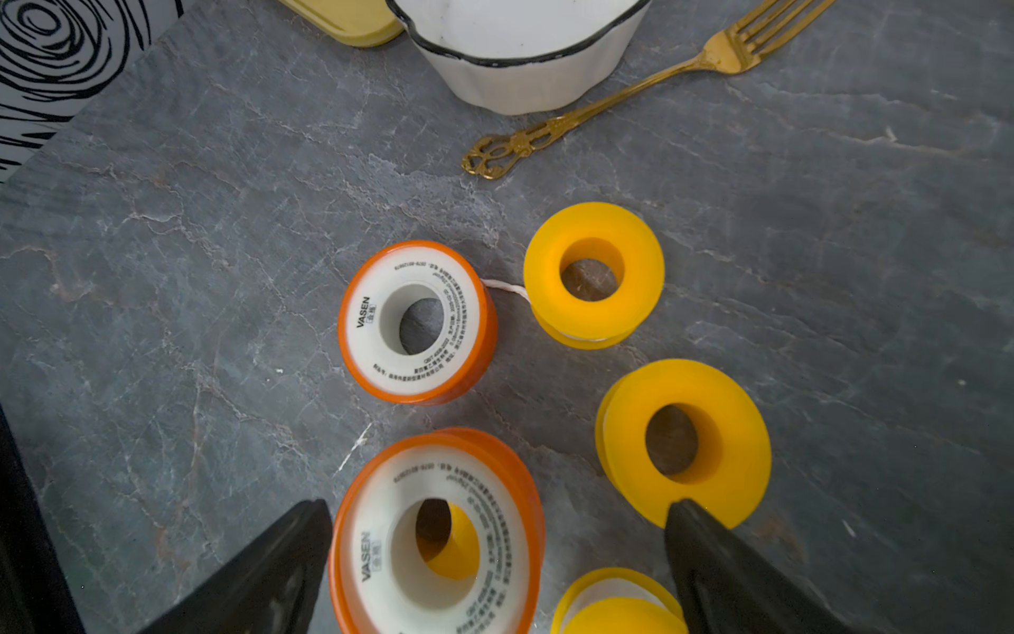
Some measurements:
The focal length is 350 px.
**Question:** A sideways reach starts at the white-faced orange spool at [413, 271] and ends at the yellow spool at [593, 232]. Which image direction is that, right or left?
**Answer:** right

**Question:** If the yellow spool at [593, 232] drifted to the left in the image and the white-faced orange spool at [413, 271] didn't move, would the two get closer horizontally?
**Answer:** yes

